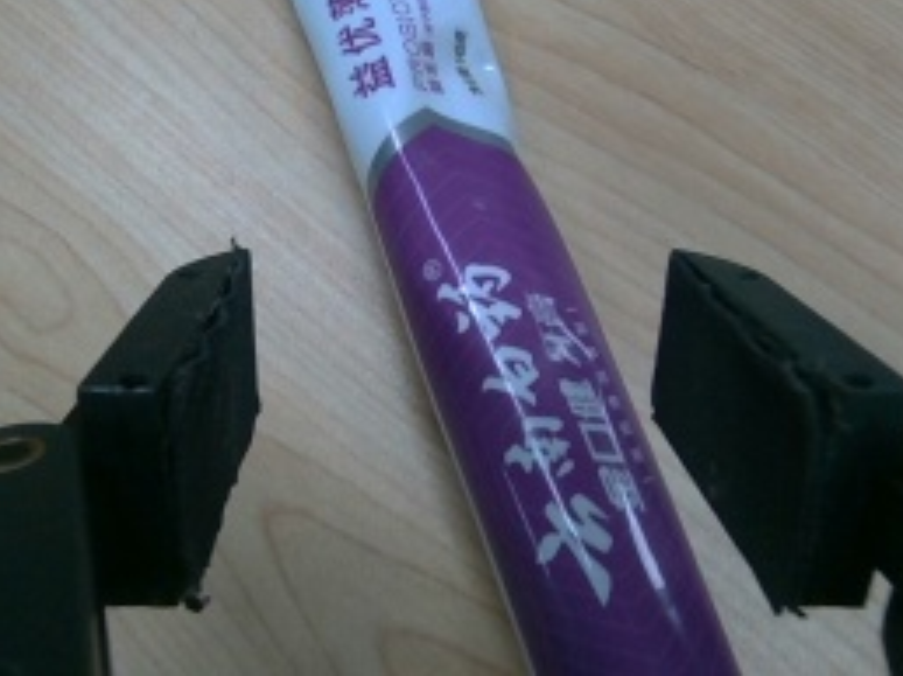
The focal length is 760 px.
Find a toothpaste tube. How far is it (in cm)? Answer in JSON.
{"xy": [579, 520], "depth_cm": 11.1}
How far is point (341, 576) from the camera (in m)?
0.132
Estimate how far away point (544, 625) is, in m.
0.109
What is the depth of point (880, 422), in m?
0.067
